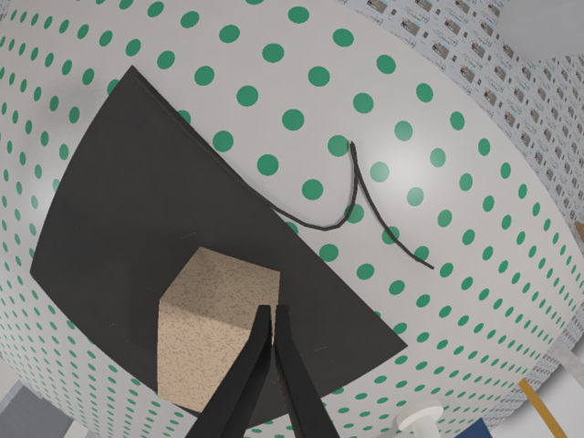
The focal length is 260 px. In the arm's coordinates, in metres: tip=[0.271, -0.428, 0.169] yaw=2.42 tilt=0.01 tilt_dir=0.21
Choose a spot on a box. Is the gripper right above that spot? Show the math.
Box: at (208, 323)
Spot straight below the gripper: (280, 243)
Error right in the picture ≈ -0.047 m
Error up in the picture ≈ -0.018 m
Picture right, in the arm's axes = (cos(yaw), sin(yaw)) = (cos(2.42), sin(2.42)) = (-0.751, 0.661)
Picture up, in the arm's axes = (-sin(yaw), cos(yaw)) = (-0.661, -0.751)
Move = error right · picture right + error up · picture up = -0.047 · (-0.751, 0.661) + (-0.018) · (-0.661, -0.751) = (0.047, -0.018) m
Target = tip + move = (0.271, -0.428) + (0.047, -0.018) = (0.318, -0.446) m
Distance to move = √(0.047² + (-0.018)²) = 0.050 m
Lined up (within 0.02 m)? 0.050 ≥ 0.02, so no
